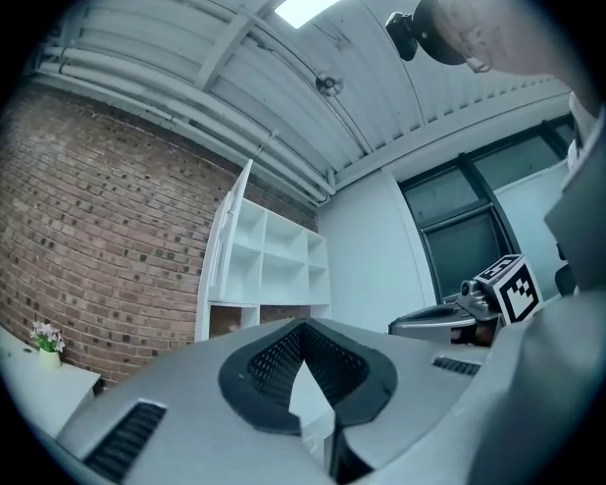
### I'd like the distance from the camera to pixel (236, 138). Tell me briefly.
Measured from the camera, pixel (236, 138) is 107.2 centimeters away.

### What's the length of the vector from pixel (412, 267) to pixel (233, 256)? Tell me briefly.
The 3D distance between pixel (412, 267) and pixel (233, 256) comes to 145.4 centimeters.

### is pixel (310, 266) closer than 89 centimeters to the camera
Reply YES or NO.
NO

